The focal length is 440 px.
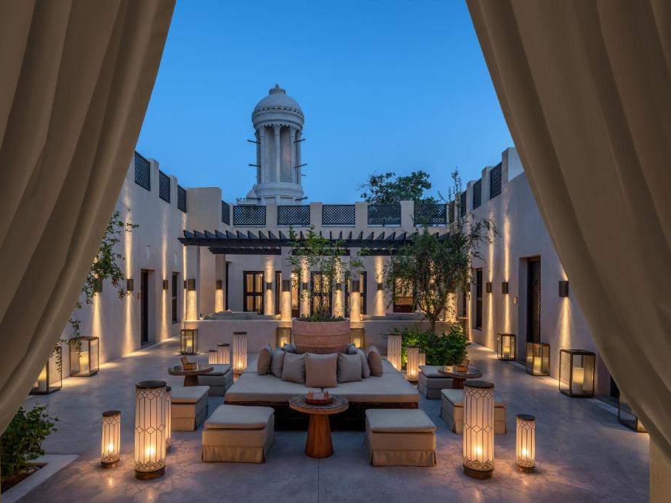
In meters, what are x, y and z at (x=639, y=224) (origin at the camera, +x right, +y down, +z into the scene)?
(0.90, -0.08, 1.33)

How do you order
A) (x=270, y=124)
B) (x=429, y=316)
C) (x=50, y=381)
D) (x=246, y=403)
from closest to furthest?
1. (x=246, y=403)
2. (x=50, y=381)
3. (x=429, y=316)
4. (x=270, y=124)

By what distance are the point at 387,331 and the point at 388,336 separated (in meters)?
0.57

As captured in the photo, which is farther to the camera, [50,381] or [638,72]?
[50,381]

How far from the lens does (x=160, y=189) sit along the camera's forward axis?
517 inches

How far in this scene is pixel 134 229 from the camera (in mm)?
10873

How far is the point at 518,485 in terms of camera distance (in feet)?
13.9

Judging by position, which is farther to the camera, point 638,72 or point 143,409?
point 143,409

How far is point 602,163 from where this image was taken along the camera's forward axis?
1.35 meters

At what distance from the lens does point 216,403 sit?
686 centimetres

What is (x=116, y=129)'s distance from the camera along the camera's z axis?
4.79 feet

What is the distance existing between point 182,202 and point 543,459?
13.7 m

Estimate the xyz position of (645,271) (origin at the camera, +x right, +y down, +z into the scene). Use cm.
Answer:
(91, 6, 132)

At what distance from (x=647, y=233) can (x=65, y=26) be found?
183cm

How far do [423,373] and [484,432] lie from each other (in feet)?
10.3

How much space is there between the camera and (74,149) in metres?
1.38

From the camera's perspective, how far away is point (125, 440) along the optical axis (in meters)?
5.21

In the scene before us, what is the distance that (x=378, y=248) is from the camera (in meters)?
12.9

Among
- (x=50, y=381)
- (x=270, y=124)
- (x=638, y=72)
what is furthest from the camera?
(x=270, y=124)

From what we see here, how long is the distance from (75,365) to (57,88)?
8394mm

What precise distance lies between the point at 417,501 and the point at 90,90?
3981mm

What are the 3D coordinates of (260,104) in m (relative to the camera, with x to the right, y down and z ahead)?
(-3.57, -6.97, 20.94)

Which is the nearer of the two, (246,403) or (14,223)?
(14,223)
